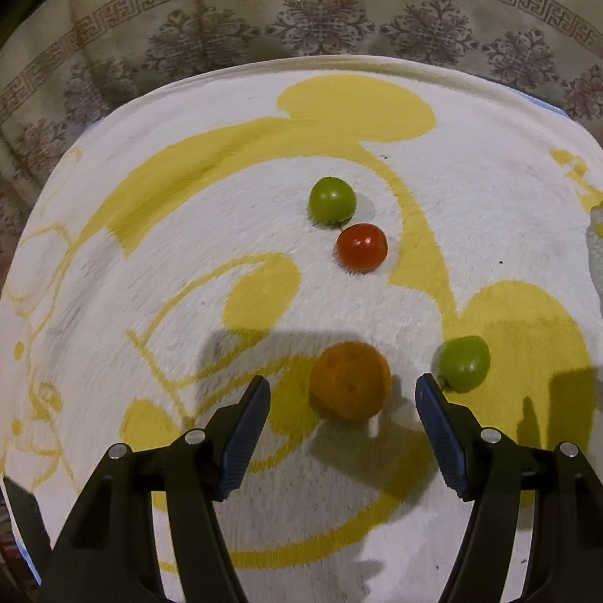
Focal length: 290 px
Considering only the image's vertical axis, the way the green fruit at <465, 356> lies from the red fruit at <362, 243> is down.
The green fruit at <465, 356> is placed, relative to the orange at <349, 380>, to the right in this shot.
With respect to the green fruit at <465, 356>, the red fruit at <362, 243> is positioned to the left in the frame.
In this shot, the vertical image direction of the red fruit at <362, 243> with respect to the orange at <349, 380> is up.
